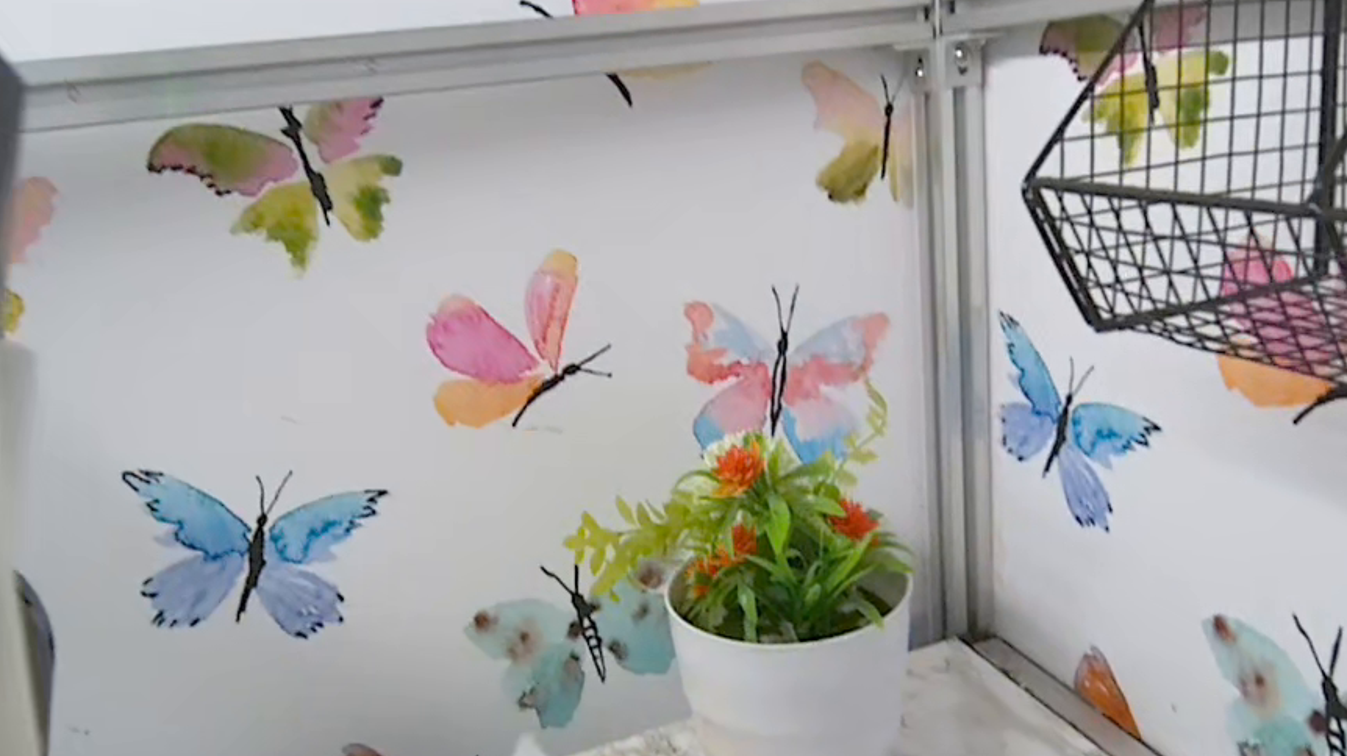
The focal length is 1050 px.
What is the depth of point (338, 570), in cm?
63.1
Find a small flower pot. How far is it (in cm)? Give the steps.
Location: (791, 705)
Opposite edges: (696, 728), (901, 706)
Apparent size = sqrt((901 - 696)**2 + (728 - 706)**2) = 206 px
Actual size ~ 10.3 cm
Depth = focal length * actual size / apparent size = 1050 * 10.3 / 206 = 52.5 cm
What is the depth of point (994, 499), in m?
0.717
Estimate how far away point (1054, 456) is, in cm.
65.5
